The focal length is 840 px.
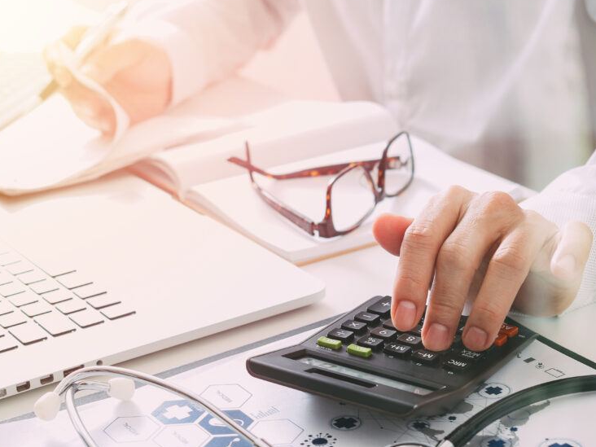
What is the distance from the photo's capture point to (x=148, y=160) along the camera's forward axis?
79 centimetres

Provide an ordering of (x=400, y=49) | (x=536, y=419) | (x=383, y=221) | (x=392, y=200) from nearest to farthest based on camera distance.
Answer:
(x=536, y=419) < (x=383, y=221) < (x=392, y=200) < (x=400, y=49)

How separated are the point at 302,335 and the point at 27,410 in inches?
6.2

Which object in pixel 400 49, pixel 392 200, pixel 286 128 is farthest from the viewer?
pixel 400 49

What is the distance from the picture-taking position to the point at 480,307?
0.44m

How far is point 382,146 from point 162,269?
0.29 m

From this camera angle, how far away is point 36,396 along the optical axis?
17.6 inches

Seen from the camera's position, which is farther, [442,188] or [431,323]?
[442,188]

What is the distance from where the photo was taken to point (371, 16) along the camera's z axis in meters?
1.04

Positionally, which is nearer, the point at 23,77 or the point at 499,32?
the point at 499,32

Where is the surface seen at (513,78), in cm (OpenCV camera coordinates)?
(22, -15, 86)

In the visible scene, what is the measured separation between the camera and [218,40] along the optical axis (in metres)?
1.01

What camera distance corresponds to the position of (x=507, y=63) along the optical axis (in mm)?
859

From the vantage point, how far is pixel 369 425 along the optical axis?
1.26ft

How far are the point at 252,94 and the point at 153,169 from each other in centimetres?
22

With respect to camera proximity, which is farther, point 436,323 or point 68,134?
point 68,134

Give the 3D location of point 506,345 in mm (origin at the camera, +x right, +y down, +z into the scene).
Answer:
(106, 62, 432)

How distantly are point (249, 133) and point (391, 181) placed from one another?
0.16 m

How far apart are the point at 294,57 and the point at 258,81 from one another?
0.52 ft

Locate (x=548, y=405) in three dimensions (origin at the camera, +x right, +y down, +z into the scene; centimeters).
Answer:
(12, 8, 39)

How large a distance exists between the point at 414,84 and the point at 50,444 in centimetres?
68

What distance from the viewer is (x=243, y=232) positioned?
64 centimetres

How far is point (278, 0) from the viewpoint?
1.14 meters
